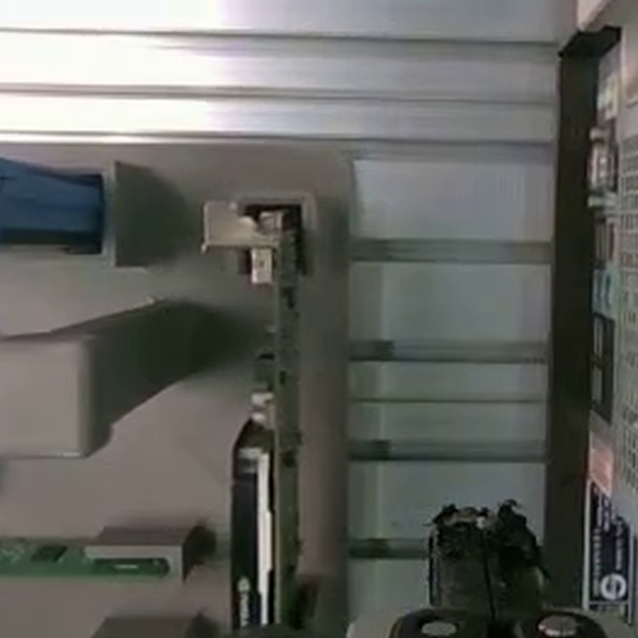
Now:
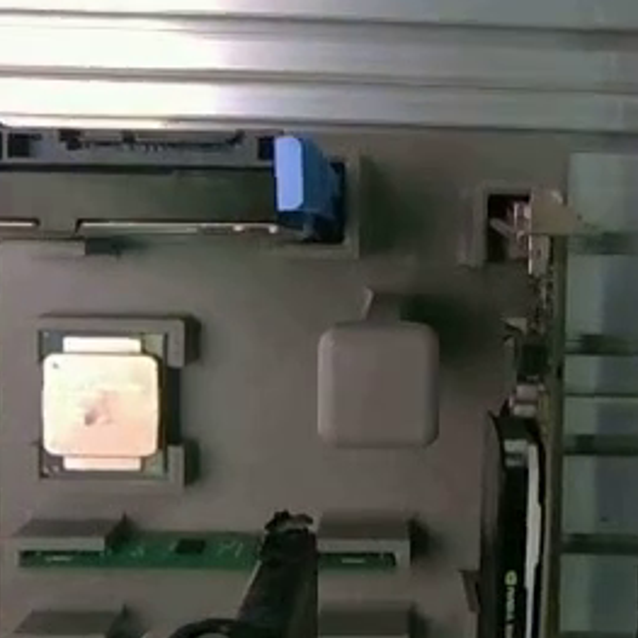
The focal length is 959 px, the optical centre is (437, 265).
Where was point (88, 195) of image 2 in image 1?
out of view
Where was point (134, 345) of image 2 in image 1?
out of view
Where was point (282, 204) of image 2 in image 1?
out of view
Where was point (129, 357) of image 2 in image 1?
out of view
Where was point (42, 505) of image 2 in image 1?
out of view
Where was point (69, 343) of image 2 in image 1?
out of view
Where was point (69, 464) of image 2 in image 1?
out of view
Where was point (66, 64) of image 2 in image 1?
out of view
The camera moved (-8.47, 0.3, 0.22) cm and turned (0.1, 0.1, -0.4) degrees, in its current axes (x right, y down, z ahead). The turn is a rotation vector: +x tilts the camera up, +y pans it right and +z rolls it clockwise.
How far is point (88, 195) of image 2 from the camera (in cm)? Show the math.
Match in image 1: out of view, so can't triangulate
Depth ≈ 21.6 cm
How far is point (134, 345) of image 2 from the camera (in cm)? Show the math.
Match in image 1: out of view, so can't triangulate
Depth ≈ 35.0 cm
